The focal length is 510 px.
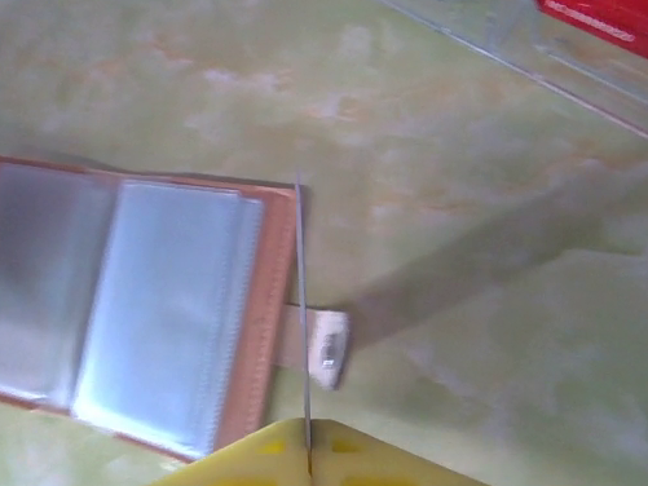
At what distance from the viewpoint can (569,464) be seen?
0.147 meters

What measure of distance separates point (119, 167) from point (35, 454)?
12.9cm

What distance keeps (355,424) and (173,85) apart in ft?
0.512

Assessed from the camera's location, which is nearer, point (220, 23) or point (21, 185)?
point (220, 23)

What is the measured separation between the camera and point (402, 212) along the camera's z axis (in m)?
0.174

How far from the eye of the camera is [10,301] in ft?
0.741

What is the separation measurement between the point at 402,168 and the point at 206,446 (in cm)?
12.2

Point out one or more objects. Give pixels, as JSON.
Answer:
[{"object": "credit card", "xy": [303, 300]}]

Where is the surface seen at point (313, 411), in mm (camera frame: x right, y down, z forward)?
(-4, 58, 173)

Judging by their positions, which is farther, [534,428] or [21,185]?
[21,185]

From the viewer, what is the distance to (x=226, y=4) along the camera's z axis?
0.697ft

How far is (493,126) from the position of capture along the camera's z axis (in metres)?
0.169

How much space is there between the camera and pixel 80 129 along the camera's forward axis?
0.750 feet

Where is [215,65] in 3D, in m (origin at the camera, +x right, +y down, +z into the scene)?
(-0.046, -0.075, 0.210)

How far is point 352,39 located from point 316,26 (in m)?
0.017

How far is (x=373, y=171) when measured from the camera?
0.180 metres

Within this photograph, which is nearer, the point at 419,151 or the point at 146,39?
the point at 419,151

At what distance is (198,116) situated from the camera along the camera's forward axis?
208 millimetres
